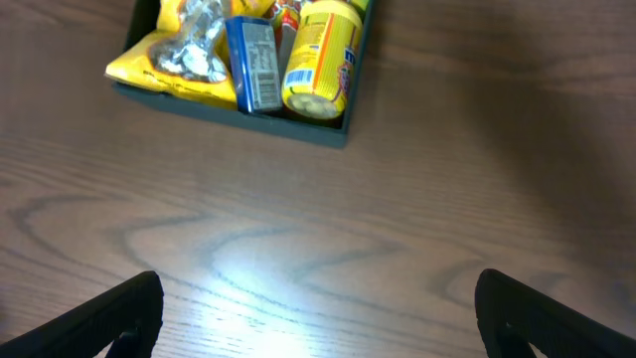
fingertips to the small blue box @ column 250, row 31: 22.8 cm.
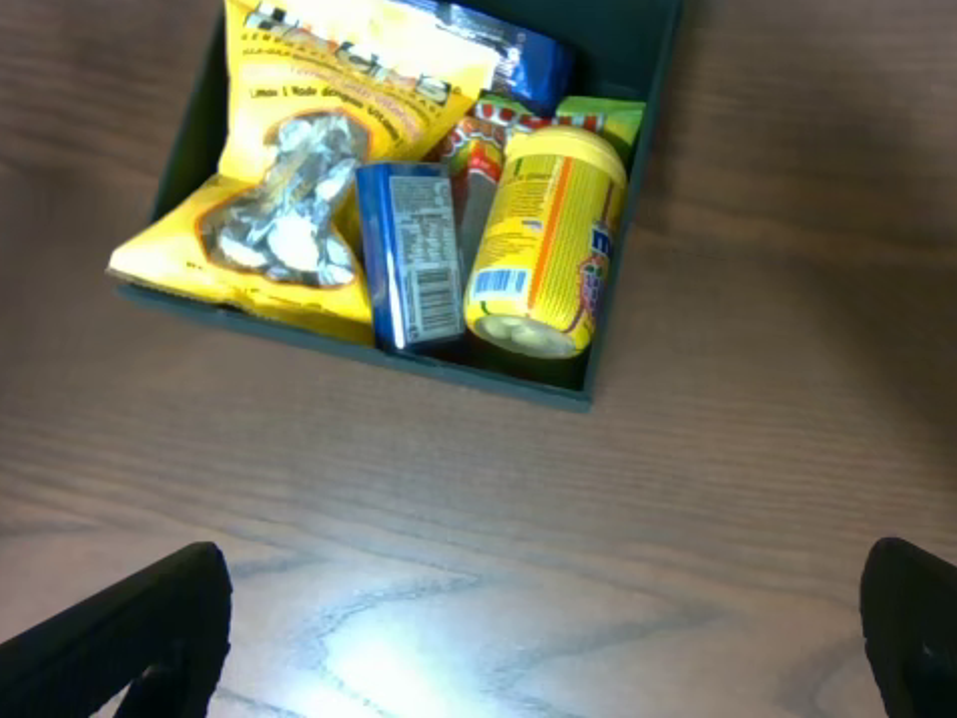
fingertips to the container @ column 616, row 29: 27.5 cm.
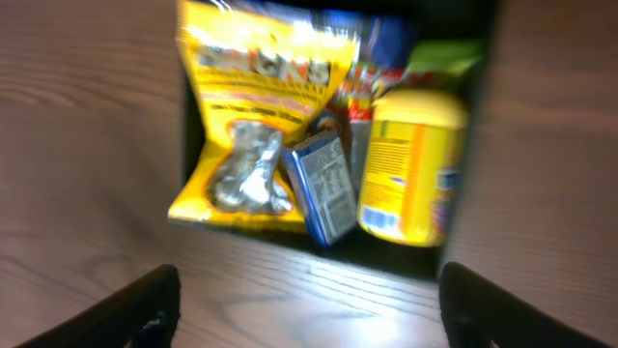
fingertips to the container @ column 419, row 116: 12.6 cm.
